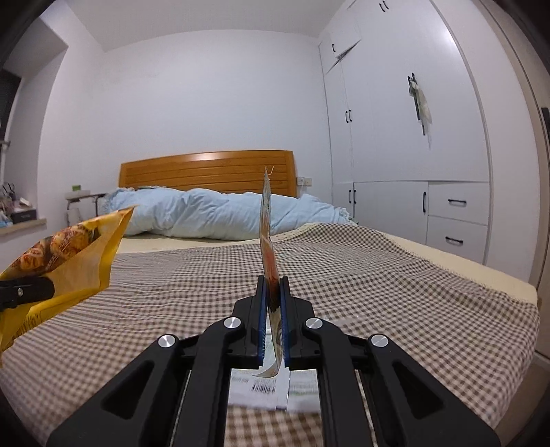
[INFO] the barcode at 265,390 distance from viewpoint (inches): 6.7
[INFO] range to point 225,271 (inches): 20.7
[INFO] camera-to-point 339,250 distance (inches): 26.0
[INFO] Euclidean distance point 339,250 to the barcode at 265,390 (inches): 21.5
[INFO] point 122,88 minus point 252,351 depth (inches): 57.1
[INFO] Euclidean point 122,88–point 337,377 (inches): 108.5
[INFO] farther item, point 134,152 vs point 337,377: point 134,152
